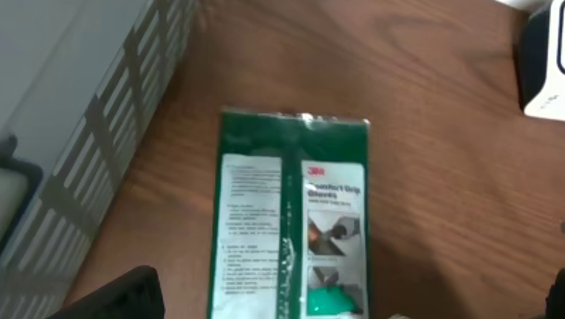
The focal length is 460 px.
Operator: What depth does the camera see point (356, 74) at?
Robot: 47.7cm.
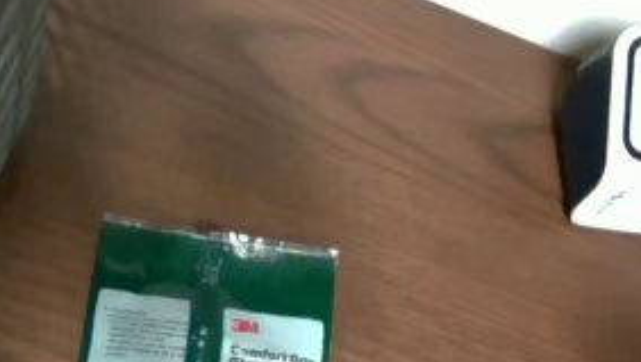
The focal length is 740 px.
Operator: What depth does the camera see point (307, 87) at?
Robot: 51.8cm.
